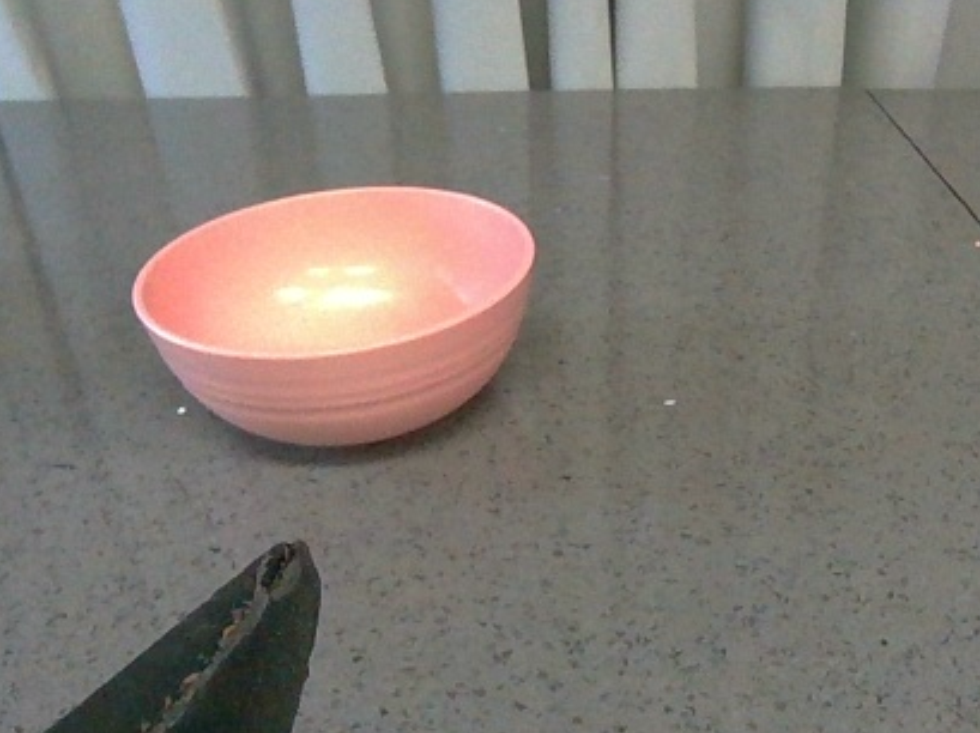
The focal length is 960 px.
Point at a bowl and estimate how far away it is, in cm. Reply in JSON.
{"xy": [339, 317], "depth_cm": 38.8}
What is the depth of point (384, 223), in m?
0.389
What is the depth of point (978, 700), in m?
0.234
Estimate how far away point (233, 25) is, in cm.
69.6
